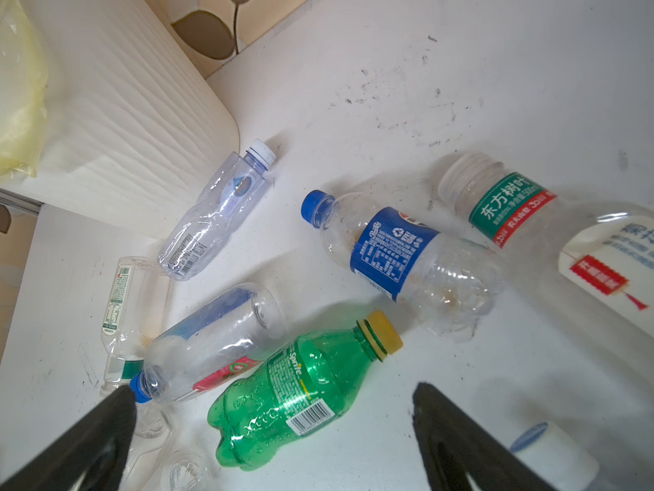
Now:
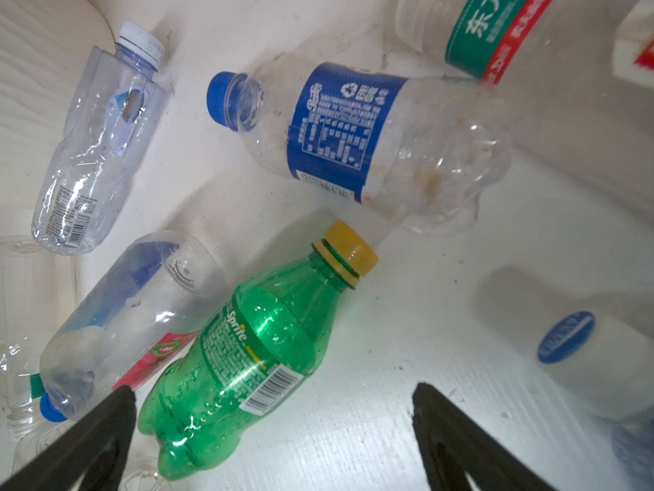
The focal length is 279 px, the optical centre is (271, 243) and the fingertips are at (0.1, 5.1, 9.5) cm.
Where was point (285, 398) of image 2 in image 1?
[318, 428]
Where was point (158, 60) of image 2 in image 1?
[270, 164]
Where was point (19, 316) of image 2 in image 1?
[131, 314]
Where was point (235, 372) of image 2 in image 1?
[289, 395]
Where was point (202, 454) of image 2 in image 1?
[247, 453]
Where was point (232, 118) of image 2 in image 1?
[316, 220]
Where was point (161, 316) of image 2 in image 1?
[244, 342]
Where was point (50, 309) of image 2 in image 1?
[145, 314]
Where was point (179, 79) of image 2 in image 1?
[280, 177]
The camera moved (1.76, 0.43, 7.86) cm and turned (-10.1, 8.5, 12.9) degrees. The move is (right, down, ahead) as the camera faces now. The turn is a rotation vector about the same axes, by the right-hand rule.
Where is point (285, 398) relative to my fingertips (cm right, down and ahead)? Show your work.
In image 1: (318, 428)
Lens distortion: small, but non-square pixels can throw off triangulation
Depth by eye ≈ 14.8 cm
Right of the camera ≈ 0.7 cm
Down from the camera ≈ 7.7 cm
Offset = (right, down, depth) - fingertips = (0.7, 7.7, 14.8) - (0.1, 5.1, 9.5) = (0.6, 2.6, 5.3) cm
Between the fingers? no
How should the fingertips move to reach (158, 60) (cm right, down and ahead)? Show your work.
In image 1: (270, 164)
Lens distortion: small
With the camera's turn undone = (270, 164) rotated by (10.1, -8.5, -12.9) degrees = (202, 113)
Parallax in y = 113 - 60 = 53 px
Pixels from centre = 113 - 243 = -130 px
Depth = (focal length * move down - pixels from centre * move ahead) / parallax = (279 * 0.43 - (-130) * 7.86) / 53 = (119.97 - (-1021.8)) / 53 = 1141.77 / 53 = 21.5 cm
Right of the camera ≈ -8.8 cm
Down from the camera ≈ -13.2 cm
Offset = (right, down, depth) - fingertips = (-8.8, -13.2, 21.5) - (0.1, 5.1, 9.5) = (-8.9, -18.3, 12.0) cm
Between the fingers? no
